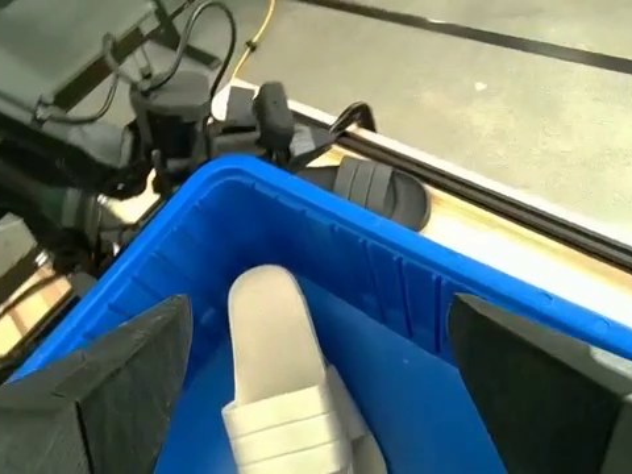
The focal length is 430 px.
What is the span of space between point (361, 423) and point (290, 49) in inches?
89.82

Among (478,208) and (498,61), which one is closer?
(478,208)

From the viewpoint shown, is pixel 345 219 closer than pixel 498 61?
Yes

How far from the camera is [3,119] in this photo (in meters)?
0.381

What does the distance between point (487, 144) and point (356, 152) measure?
4.058 ft

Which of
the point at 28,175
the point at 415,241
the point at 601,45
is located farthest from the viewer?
the point at 601,45

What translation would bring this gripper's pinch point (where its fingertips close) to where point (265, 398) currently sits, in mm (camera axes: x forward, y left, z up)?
(285, 50, -132)

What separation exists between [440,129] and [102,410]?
188.1cm

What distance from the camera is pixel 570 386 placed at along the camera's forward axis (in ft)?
0.230

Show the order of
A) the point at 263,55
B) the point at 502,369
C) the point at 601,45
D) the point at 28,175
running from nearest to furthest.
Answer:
the point at 502,369 < the point at 28,175 < the point at 601,45 < the point at 263,55

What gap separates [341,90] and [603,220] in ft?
3.988

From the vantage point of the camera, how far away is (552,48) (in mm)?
1890

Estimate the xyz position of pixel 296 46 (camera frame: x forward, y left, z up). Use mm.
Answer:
(2337, 108, 1046)

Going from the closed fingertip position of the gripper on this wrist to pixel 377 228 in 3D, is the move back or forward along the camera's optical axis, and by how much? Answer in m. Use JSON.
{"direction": "forward", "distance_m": 0.240}

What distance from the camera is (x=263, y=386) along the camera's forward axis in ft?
1.315

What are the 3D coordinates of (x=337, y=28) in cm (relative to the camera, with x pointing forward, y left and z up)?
(233.0, -11.4, 113.7)

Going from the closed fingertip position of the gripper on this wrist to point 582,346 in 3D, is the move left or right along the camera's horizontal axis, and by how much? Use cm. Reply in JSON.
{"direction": "right", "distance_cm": 4.5}

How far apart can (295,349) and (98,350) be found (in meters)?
0.356

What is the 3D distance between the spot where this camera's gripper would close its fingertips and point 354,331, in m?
0.416

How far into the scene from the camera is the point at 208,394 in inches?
20.05

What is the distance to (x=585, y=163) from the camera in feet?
5.137

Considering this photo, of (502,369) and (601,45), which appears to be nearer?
(502,369)

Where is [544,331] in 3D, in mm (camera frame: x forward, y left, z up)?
(86, -44, -18)

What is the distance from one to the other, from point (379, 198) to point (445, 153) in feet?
4.238

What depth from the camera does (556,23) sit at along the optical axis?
6.407ft

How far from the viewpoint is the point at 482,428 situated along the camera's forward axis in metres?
0.428

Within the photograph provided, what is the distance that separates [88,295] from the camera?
1.241 ft
